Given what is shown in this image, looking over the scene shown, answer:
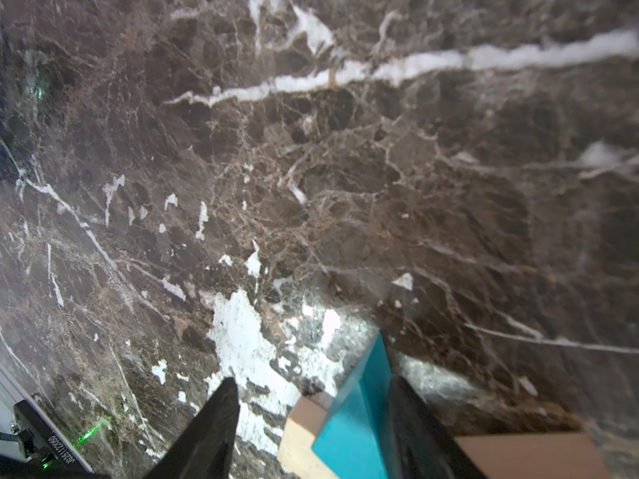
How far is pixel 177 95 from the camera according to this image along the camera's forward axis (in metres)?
0.132

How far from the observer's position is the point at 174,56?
128mm

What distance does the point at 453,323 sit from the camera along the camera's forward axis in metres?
0.100

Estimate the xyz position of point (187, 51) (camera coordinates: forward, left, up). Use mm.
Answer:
(124, 62, 82)

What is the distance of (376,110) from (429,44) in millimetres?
23

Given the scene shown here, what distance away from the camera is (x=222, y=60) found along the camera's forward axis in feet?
0.386

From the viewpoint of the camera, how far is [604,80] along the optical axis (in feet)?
0.236

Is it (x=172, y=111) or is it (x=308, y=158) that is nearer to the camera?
(x=308, y=158)

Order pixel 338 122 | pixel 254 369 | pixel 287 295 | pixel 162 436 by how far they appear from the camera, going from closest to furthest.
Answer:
pixel 338 122 < pixel 287 295 < pixel 254 369 < pixel 162 436

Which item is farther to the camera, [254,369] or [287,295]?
[254,369]

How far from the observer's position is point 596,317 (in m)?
0.083

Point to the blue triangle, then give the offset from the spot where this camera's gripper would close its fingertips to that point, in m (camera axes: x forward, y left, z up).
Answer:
[358, 415], offset (-0.005, -0.015, -0.004)

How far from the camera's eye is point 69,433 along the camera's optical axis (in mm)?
297

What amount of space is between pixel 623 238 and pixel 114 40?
229 millimetres

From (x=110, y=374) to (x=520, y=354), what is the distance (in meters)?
0.290

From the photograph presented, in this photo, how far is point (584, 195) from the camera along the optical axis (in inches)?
3.08

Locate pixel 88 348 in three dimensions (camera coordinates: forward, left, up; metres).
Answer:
(0.232, 0.206, -0.091)

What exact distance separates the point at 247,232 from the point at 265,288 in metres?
0.028
